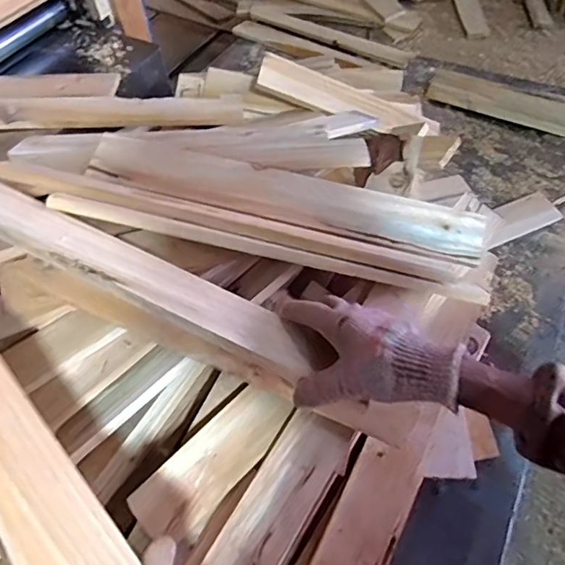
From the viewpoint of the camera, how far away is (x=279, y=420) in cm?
59.9

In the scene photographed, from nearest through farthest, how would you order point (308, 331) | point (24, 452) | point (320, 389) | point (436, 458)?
point (24, 452) → point (320, 389) → point (308, 331) → point (436, 458)

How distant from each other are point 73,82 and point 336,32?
2.667ft

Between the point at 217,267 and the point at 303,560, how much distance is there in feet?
1.139

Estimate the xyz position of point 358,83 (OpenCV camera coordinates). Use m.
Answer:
(0.161, -0.428, 1.037)

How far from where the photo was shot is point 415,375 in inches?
17.24

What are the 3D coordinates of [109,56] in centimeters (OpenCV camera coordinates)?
(-34.2, -44.5, 92.4)

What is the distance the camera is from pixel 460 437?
698mm

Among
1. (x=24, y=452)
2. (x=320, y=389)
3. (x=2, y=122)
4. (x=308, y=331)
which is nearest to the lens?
(x=24, y=452)

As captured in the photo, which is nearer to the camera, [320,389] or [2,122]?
[320,389]

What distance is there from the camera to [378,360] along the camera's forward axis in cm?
44.7

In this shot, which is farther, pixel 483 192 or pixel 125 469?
pixel 483 192

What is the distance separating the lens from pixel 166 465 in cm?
57.7

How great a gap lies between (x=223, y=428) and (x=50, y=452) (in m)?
0.219

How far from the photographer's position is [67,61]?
0.928m

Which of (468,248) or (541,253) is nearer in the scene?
(468,248)

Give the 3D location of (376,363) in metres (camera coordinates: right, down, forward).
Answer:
(0.080, 0.067, 0.447)

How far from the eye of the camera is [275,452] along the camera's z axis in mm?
572

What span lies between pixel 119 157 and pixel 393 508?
554 millimetres

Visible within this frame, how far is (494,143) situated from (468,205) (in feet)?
1.631

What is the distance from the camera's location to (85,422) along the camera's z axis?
0.601 meters

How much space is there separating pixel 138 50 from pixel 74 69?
5.10 inches

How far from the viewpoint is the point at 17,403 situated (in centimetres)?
41.7
